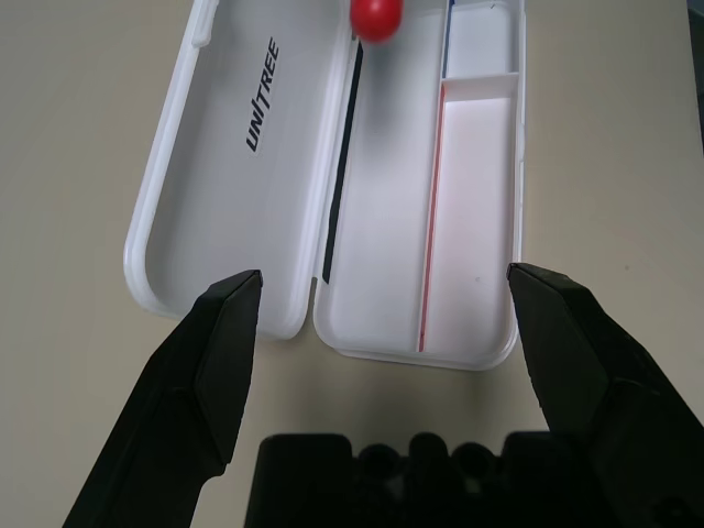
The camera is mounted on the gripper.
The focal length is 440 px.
Point [219, 109] is at a depth of 158 mm.
Seen from the camera, point [405, 425] lies at a depth of 178 mm.
Between point [437, 168] and point [43, 246], the more distant from the lens is point [43, 246].
Of point [189, 59] and point [536, 88], nearest the camera position is point [189, 59].
Between point [43, 246] and point [405, 425], the distance is 238 mm.
The depth of point [508, 306] is 180 mm.
The real-world distance between point [437, 168] and point [536, 88] is approximately 65 mm.
The vector from point [219, 109] to point [508, 306] has a length of 137 mm.
